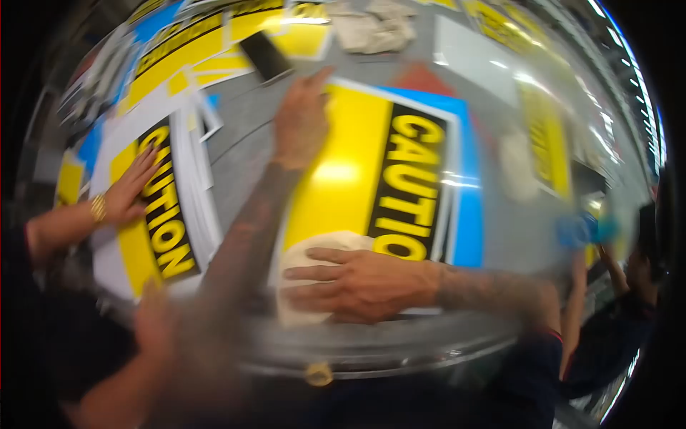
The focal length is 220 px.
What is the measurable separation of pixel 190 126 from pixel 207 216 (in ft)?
0.577

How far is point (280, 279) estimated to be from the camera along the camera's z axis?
30.6 centimetres

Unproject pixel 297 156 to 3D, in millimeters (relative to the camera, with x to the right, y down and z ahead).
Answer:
(-52, -80, 280)

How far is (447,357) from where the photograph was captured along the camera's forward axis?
293mm

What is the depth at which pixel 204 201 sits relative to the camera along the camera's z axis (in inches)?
12.45

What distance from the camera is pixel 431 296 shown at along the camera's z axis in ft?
0.805

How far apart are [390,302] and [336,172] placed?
7.69 inches

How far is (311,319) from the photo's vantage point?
0.936ft

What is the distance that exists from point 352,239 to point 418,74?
1.094 ft

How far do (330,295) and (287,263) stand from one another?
80 millimetres

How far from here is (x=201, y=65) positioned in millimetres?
317

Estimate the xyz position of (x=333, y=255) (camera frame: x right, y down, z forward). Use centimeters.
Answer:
(-0.5, 5.4, 29.6)

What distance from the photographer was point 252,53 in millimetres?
540

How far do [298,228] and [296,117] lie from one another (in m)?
0.157

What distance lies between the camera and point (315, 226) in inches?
12.41

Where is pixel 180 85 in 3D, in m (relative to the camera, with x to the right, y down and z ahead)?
(-0.326, -0.275, 0.310)

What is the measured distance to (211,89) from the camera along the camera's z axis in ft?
1.042
